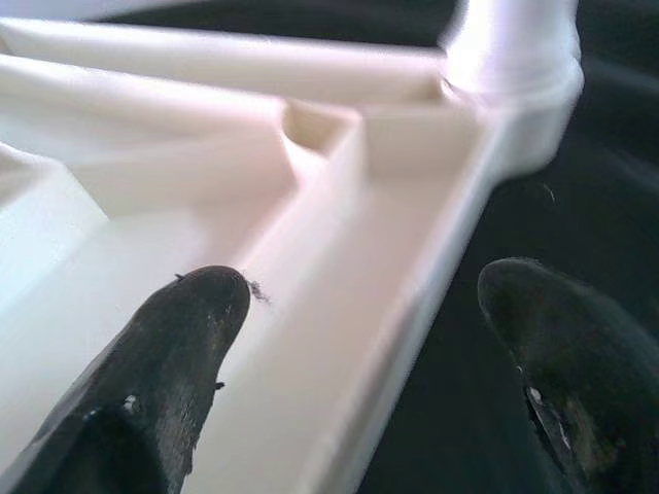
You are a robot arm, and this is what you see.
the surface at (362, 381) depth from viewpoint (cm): 9.3
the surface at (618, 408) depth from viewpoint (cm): 6.1
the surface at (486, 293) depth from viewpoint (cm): 9.7
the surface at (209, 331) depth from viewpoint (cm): 7.8
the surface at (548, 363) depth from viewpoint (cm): 7.5
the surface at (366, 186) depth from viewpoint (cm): 17.4
